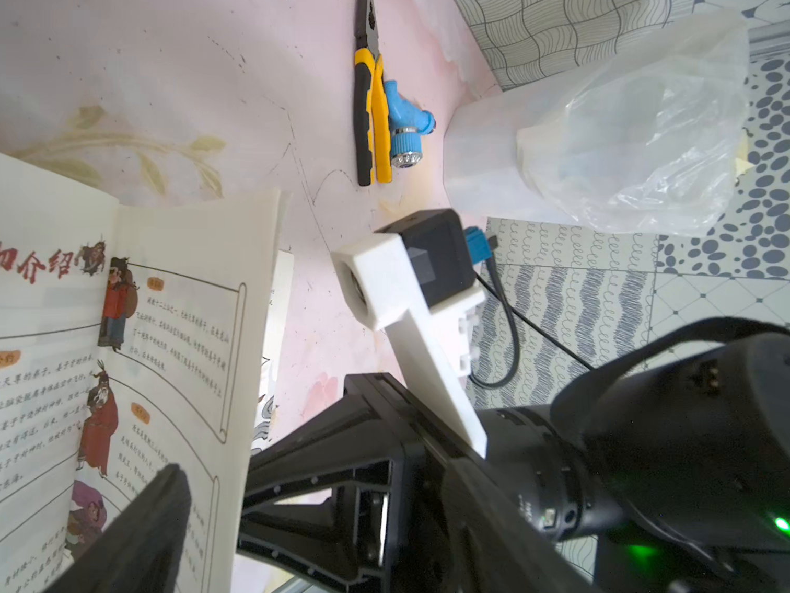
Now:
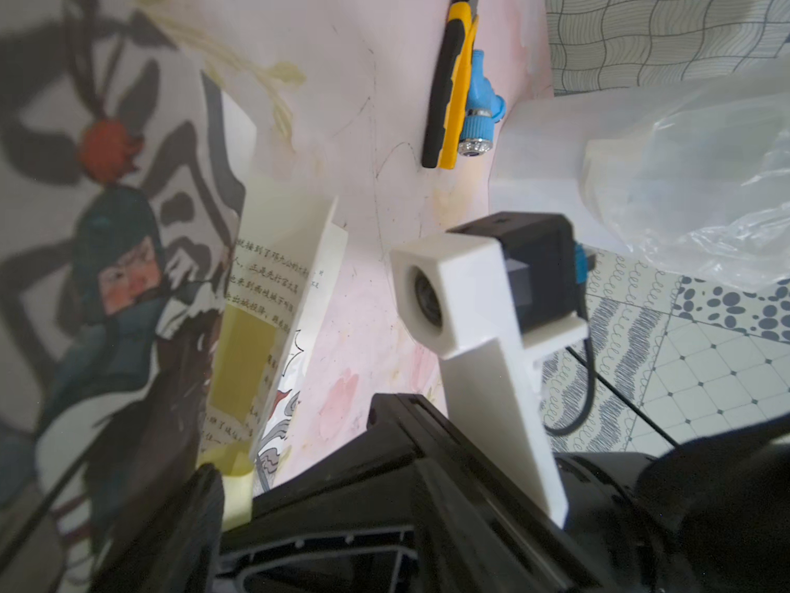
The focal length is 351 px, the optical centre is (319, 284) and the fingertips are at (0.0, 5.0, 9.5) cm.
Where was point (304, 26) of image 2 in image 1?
[217, 106]
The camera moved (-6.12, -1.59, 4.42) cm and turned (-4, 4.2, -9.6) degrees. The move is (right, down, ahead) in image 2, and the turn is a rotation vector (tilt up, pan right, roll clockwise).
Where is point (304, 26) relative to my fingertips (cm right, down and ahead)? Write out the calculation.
Same point in image 1: (217, 106)
Lens distortion: small
With the camera's turn undone = (217, 106) rotated by (4, -4.2, 9.6) degrees = (219, 52)
Shift in x = 219 − 304 = -85 px
Pixels from centre = 219 − 319 = -100 px
Depth = (focal length × move right − pixels from centre × move ahead) ÷ shift = (351 × (-6.12) − (-100) × 4.42) ÷ (-85) = (-2148.12 − (-442)) ÷ (-85) = -1706.12 ÷ (-85) = 20.1 cm
Right of the camera ≈ -0.8 cm
Down from the camera ≈ -13.8 cm
From the fingertips = (right, down, depth) − fingertips = (-0.8, -13.8, 20.1) − (0.0, 5.0, 9.5) = (-0.8, -18.8, 10.6) cm
If I closed now, would that point be between the fingertips? no
